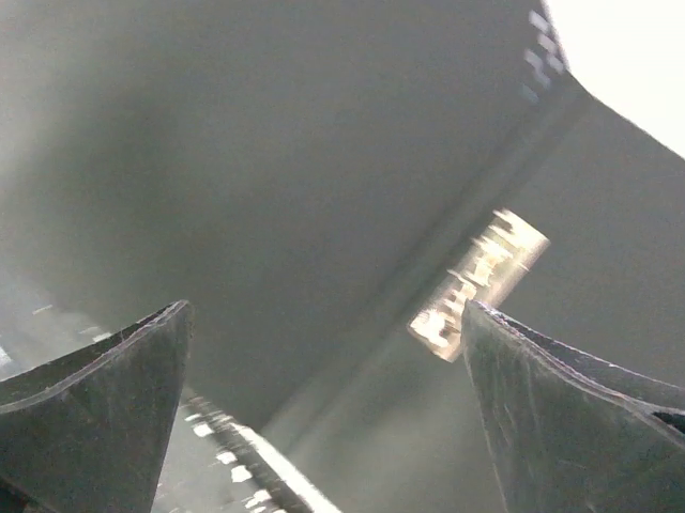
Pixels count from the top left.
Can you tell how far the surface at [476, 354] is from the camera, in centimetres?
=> 13.8
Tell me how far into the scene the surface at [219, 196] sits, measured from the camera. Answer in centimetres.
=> 29.8
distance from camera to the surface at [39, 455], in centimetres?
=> 7.0
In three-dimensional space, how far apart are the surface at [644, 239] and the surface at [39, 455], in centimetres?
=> 33.0
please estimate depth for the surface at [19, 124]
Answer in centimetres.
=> 30.7
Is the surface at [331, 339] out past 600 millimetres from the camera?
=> No
